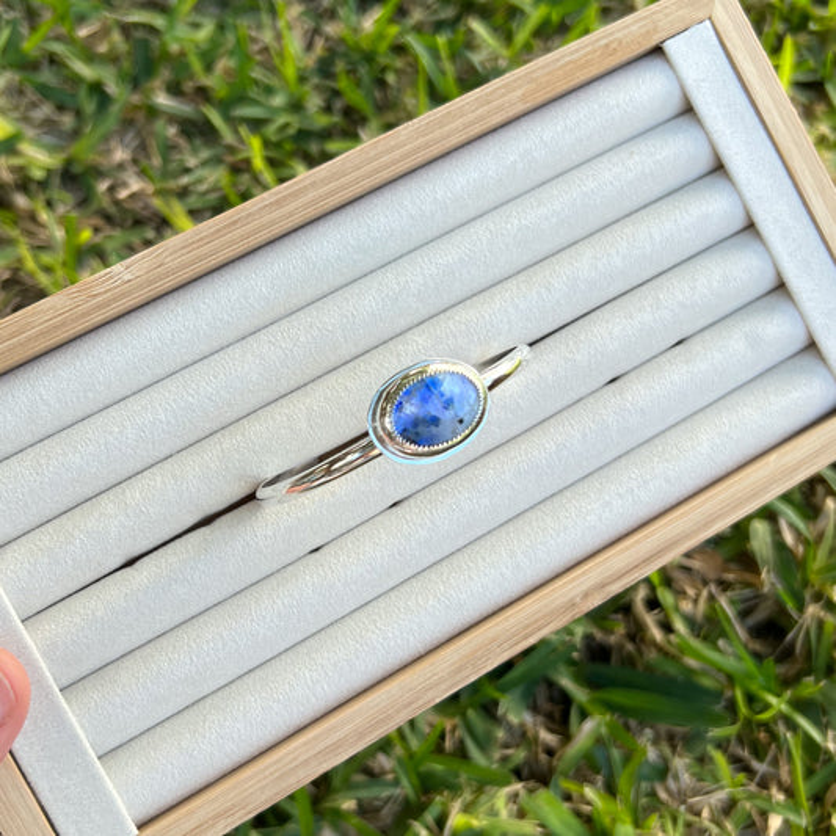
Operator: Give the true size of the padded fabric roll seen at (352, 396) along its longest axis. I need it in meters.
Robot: 0.166 m.
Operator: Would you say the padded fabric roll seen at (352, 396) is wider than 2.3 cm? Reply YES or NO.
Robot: NO.
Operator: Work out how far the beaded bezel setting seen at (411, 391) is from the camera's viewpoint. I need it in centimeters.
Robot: 30.5 cm.
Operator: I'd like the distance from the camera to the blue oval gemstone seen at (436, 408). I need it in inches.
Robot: 12.0 in.
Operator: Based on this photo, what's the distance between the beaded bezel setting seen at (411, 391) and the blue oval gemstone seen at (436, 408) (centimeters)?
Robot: 0.6 cm.
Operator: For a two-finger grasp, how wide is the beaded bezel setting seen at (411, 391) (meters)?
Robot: 0.018 m.
